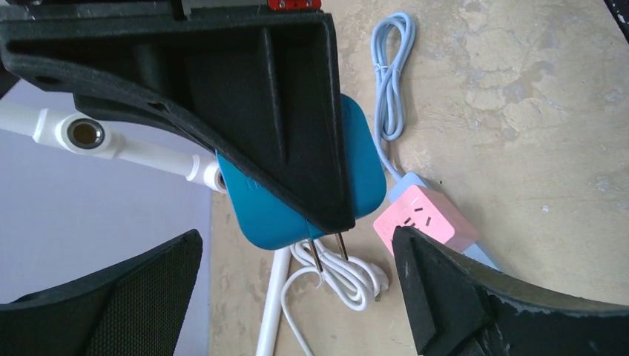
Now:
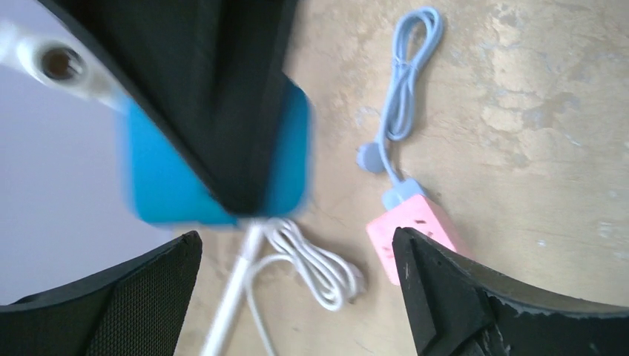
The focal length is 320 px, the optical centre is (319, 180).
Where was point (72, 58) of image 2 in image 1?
[93, 126]
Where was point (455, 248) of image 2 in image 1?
[457, 231]
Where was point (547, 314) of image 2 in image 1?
on the gripper
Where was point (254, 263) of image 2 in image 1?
[285, 281]
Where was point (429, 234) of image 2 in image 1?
[428, 222]
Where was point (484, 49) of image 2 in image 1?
[457, 38]
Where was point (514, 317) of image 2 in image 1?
on the gripper
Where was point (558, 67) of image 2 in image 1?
[527, 40]
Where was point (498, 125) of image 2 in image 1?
[482, 106]
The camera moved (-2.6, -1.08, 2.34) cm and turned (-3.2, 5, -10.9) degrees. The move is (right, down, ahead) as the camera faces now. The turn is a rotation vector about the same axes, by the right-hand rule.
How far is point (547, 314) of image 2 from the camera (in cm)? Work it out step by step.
In image 1: it moves with the camera, so can't triangulate
Depth by eye ≈ 5.3 cm
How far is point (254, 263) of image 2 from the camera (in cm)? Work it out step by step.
In image 1: (285, 281)
Lens distortion: small
Without the rotation = (285, 281) rotated by (3.2, -5, 10.9) degrees = (240, 252)
Shift in x = 240 − 254 = -14 px
Pixels from centre = 240 − 319 = -79 px
Depth = (focal length × move right − pixels from centre × move ahead) ÷ shift = (320 × (-2.6) − (-79) × 2.34) ÷ (-14) = (-832 − (-184.86)) ÷ (-14) = -647.14 ÷ (-14) = 46.2 cm
